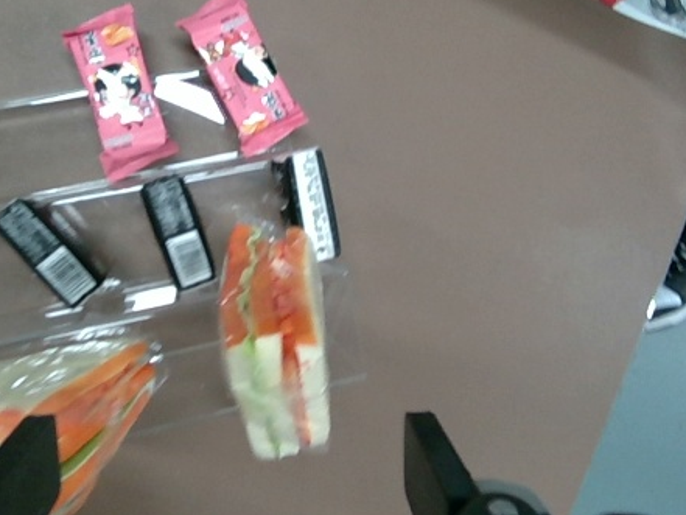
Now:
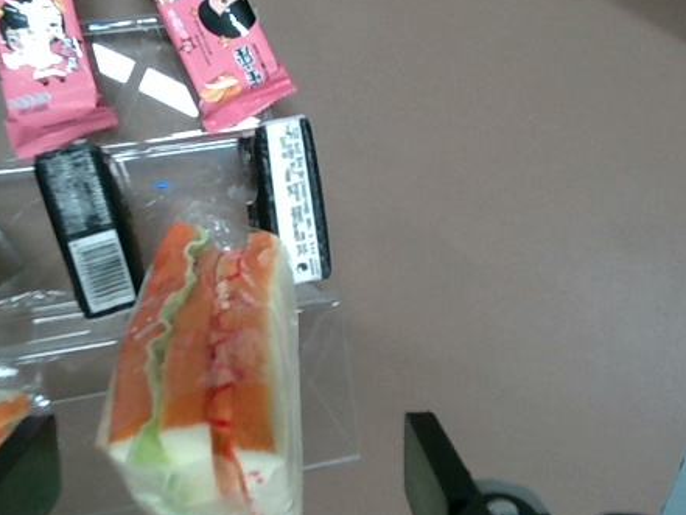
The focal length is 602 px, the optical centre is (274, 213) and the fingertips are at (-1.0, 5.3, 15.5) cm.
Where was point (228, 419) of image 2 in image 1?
[290, 333]
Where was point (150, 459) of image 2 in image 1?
[248, 357]
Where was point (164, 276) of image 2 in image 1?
[237, 258]
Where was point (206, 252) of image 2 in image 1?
[260, 243]
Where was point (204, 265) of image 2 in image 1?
[261, 251]
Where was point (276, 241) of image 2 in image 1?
[303, 234]
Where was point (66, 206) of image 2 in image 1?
[163, 216]
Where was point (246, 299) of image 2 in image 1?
[290, 270]
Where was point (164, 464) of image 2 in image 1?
[255, 359]
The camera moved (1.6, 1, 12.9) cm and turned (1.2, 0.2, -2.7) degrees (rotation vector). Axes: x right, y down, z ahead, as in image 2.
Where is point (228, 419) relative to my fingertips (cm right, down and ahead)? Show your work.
Match in image 1: (290, 333)
Lens distortion: small
Without the rotation = (290, 333) rotated by (-1.2, -0.2, 2.7) degrees = (282, 347)
Parallax in y = 347 - 419 = -72 px
Pixels from centre = 347 - 213 = 134 px
Depth = (focal length * move down - pixels from centre * move ahead) / parallax = (602 * 1 - 134 * 12.9) / (-72) = (602 - 1728.6) / (-72) = -1126.6 / (-72) = 15.6 cm
Right of the camera = (x - centre x) * depth / focal length = (228 - 274) * 15.6 / 602 = -1.2 cm
Down from the camera = (y - centre y) * depth / focal length = (419 - 213) * 15.6 / 602 = 5.3 cm
From the fingertips = (right, down, depth) - fingertips = (-1.2, 5.3, 15.6) - (-1.0, 5.3, 15.5) = (-0.2, 0.0, 0.1) cm
Is that point where the fingertips would close? yes
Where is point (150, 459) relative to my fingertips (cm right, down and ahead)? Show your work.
Match in image 1: (248, 357)
Lens distortion: small
Without the rotation = (248, 357) rotated by (-1.2, -0.2, 2.7) degrees = (239, 369)
Parallax in y = 369 - 459 = -90 px
Pixels from centre = 369 - 213 = 156 px
Depth = (focal length * move down - pixels from centre * move ahead) / parallax = (602 * 1 - 156 * 12.9) / (-90) = (602 - 2012.4) / (-90) = -1410.4 / (-90) = 15.7 cm
Right of the camera = (x - centre x) * depth / focal length = (150 - 274) * 15.7 / 602 = -3.2 cm
Down from the camera = (y - centre y) * depth / focal length = (459 - 213) * 15.7 / 602 = 6.4 cm
From the fingertips = (right, down, depth) - fingertips = (-3.2, 6.4, 15.7) - (-1.0, 5.3, 15.5) = (-2.2, 1.1, 0.2) cm
Is that point where the fingertips would close? maybe
